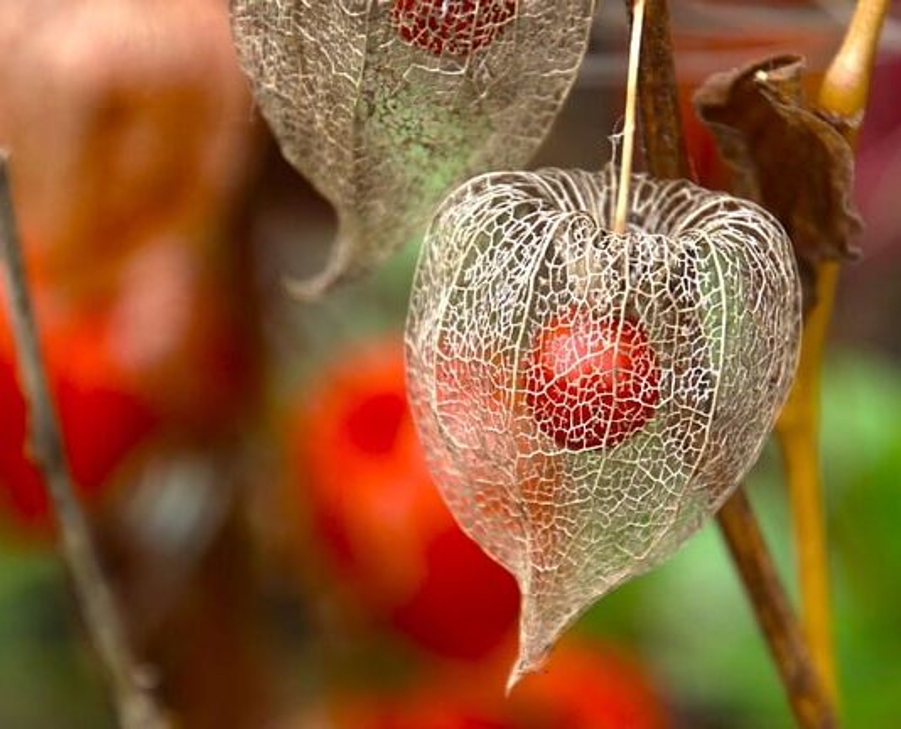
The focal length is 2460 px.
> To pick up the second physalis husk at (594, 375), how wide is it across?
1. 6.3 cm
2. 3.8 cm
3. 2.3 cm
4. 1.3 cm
2. 3.8 cm
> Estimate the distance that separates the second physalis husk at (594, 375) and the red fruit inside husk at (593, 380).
0.1 cm.
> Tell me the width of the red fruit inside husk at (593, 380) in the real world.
1.3 cm.
